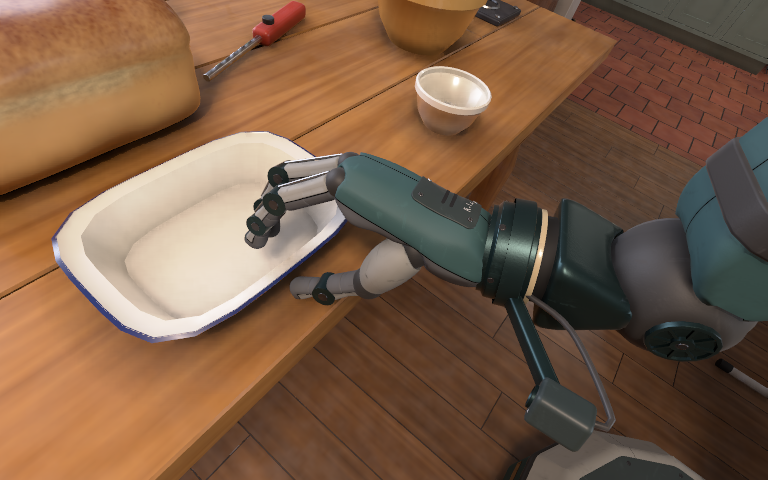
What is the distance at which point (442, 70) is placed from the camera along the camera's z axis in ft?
1.595

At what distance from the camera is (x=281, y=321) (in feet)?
0.971

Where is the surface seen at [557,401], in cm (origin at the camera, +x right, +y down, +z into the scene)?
(7.6, 7.1, 17.4)

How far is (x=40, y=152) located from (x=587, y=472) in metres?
0.936

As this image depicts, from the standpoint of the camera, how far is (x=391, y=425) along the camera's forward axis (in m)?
0.986

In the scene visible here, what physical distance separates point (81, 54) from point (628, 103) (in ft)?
8.857

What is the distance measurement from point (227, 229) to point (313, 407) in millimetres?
772

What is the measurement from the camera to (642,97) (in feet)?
7.903

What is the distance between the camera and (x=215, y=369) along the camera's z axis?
10.50 inches

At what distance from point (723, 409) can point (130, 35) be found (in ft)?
5.300

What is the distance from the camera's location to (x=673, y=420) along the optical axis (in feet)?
3.685

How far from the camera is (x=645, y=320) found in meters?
0.201

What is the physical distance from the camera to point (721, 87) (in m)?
2.721

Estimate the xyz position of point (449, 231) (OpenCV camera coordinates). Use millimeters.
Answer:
(36, -5, 218)

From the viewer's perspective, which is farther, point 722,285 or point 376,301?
point 376,301

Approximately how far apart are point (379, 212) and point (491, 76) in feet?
1.560

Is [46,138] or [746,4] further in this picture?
[746,4]

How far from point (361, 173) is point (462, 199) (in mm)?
62

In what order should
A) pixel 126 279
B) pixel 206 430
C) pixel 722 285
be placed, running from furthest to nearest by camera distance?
pixel 126 279
pixel 206 430
pixel 722 285

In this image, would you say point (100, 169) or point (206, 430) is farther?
point (100, 169)

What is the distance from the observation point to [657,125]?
2216mm

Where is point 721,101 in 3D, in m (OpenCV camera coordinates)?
(2.180, -0.895, 2.573)

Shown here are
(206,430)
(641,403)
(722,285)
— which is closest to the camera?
(722,285)
